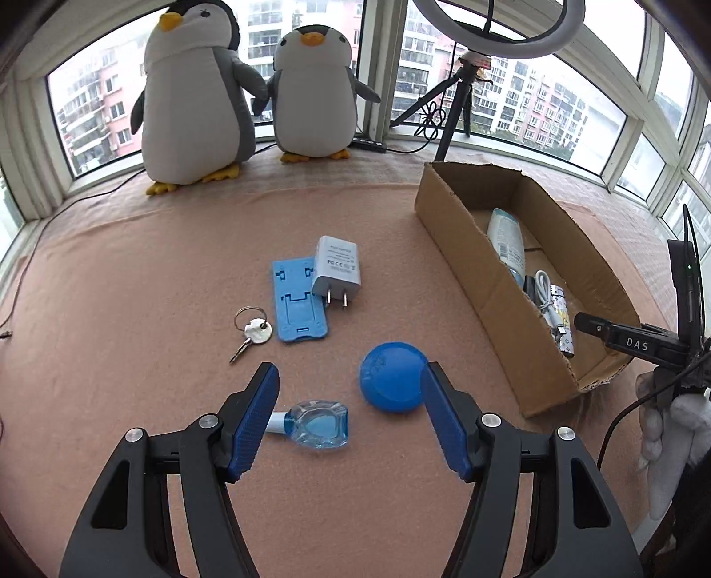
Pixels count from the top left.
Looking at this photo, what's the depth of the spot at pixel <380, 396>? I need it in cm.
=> 15.9
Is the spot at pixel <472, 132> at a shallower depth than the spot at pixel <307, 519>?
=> no
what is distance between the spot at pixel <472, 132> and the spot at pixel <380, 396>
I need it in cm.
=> 57.9
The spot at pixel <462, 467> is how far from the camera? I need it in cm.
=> 6.0
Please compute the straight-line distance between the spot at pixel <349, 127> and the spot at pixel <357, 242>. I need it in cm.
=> 20.3
